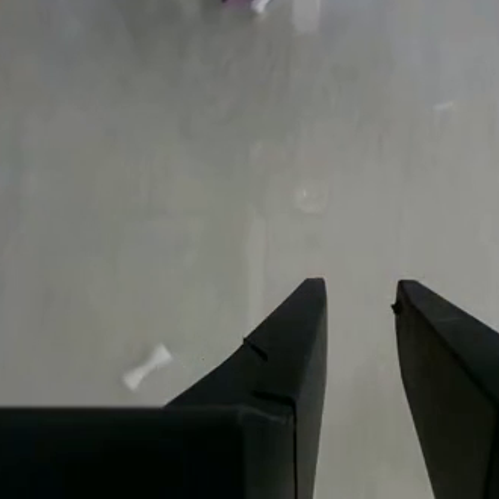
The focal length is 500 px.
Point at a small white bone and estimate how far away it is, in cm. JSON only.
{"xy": [158, 360], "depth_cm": 24.3}
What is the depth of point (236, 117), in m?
0.290
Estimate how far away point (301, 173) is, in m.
0.277
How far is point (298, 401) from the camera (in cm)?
6.0
